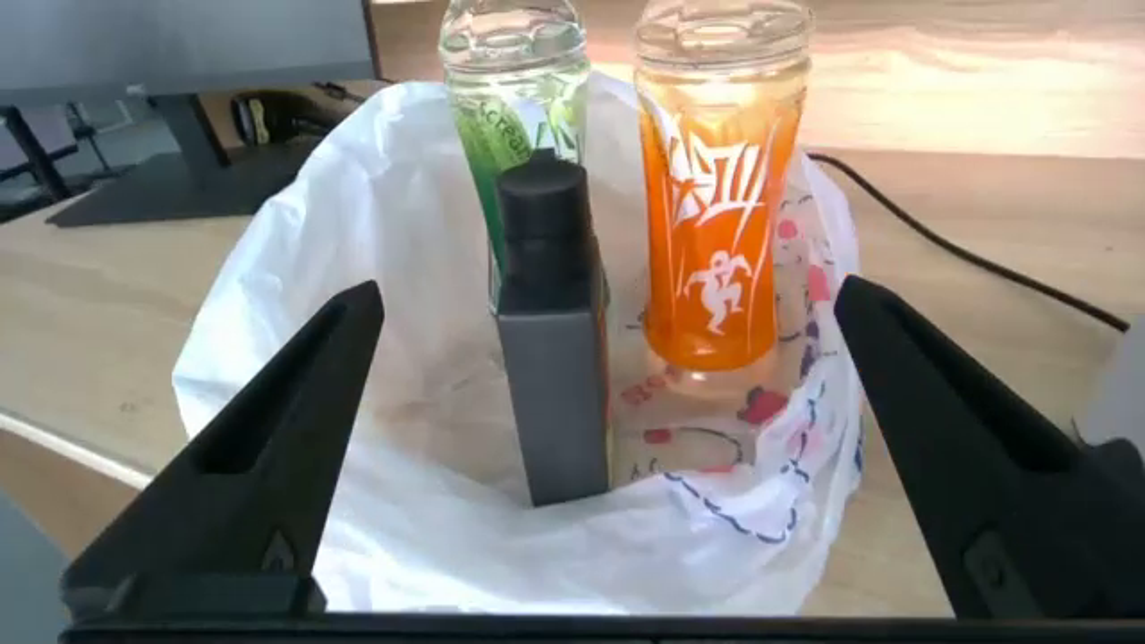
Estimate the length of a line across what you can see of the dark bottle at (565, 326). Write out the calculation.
Real size: about 3.3 cm
Edges: (500, 329), (604, 325)
Size in the image = sqrt((604 - 500)^2 + (329 - 325)^2) = 104 px
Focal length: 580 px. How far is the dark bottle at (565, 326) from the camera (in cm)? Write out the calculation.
Distance = focal length * real size / size in the image = 580 * 3.3 / 104 = 18.4 cm
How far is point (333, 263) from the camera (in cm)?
24.4
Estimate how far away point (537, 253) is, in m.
0.186
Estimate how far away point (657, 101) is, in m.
0.213
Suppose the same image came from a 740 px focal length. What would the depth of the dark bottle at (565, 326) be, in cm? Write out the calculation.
Distance = focal length * real size / size in the image = 740 * 3.3 / 104 = 23.5 cm
